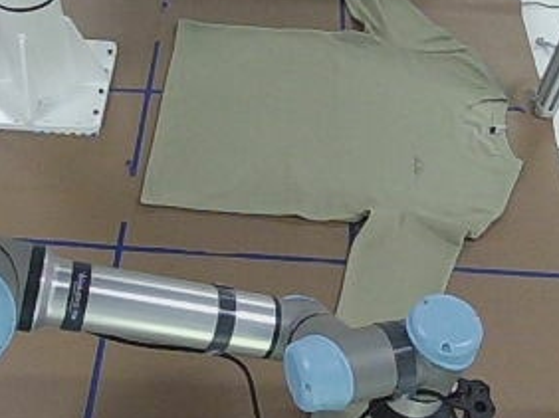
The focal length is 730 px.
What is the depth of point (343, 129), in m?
1.412
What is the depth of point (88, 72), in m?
1.446
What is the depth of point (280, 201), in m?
1.323
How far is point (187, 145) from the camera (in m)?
1.396
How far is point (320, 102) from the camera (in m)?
1.460
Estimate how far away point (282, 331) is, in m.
0.831
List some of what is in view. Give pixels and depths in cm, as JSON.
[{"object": "aluminium frame post", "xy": [546, 92], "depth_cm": 138.4}]
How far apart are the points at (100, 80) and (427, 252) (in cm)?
72.2
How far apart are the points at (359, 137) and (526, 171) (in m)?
0.311
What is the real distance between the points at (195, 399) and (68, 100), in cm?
68.5
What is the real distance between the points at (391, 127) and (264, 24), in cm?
40.7
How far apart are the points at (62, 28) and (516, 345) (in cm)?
96.2
